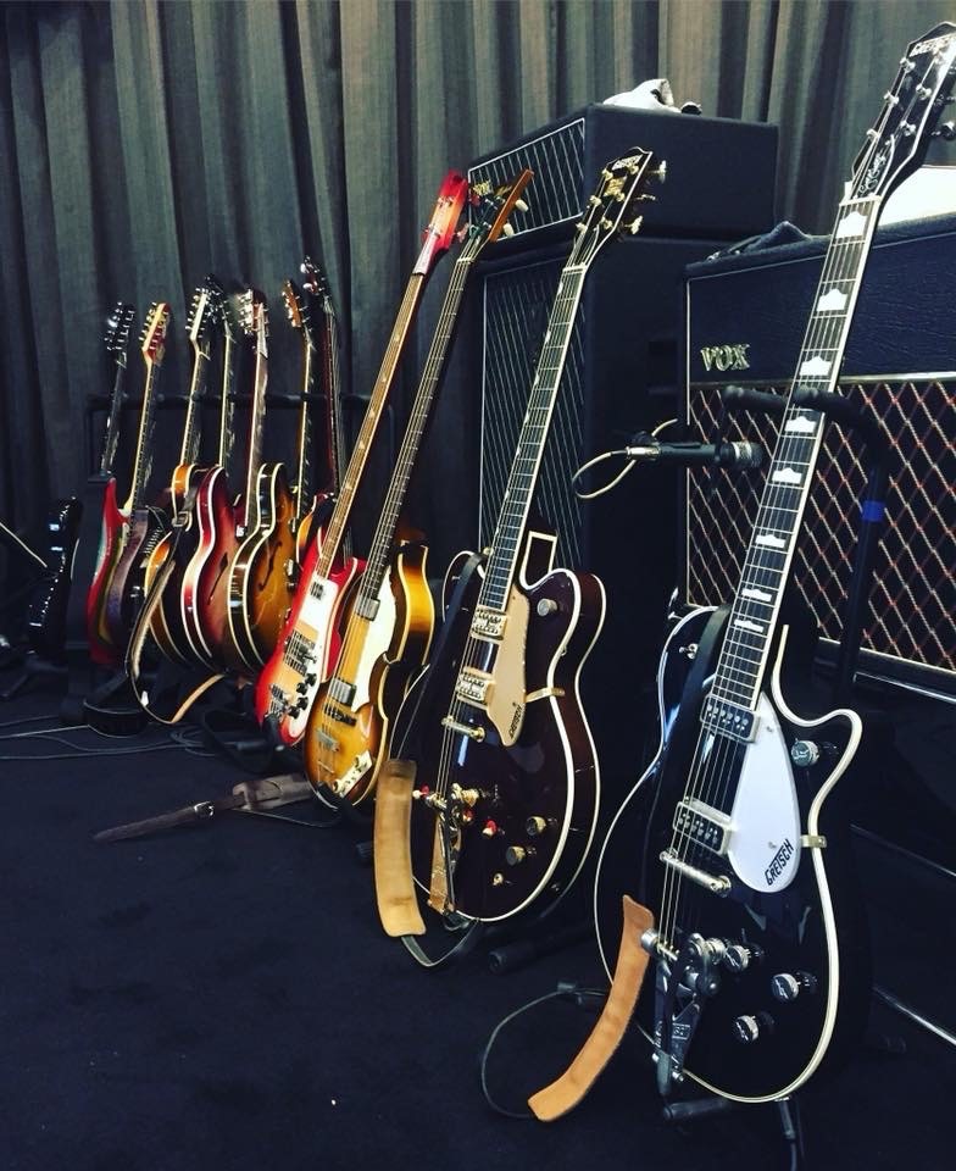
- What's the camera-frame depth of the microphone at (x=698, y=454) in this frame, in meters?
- roughly 1.71 meters
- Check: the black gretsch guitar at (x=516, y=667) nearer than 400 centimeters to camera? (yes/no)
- yes
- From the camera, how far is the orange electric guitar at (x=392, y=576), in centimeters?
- roughly 221 centimeters
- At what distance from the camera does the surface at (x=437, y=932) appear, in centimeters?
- roughly 197 centimeters
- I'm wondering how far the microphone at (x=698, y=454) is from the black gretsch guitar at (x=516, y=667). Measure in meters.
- roughly 0.37 meters
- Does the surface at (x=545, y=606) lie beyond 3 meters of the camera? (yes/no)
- no
